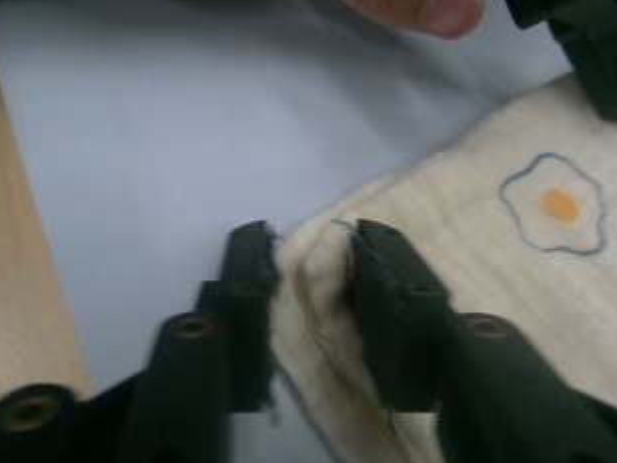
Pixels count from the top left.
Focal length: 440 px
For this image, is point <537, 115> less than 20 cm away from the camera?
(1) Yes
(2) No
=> 1
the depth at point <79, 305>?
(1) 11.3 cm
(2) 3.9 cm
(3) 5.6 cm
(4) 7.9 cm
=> 1
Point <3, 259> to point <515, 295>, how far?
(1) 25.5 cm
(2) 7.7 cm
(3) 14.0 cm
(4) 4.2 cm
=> 3
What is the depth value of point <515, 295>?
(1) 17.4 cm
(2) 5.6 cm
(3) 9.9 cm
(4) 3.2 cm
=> 3
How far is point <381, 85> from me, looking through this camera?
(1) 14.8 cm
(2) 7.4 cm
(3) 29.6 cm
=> 1
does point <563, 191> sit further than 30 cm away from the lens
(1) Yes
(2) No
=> 2
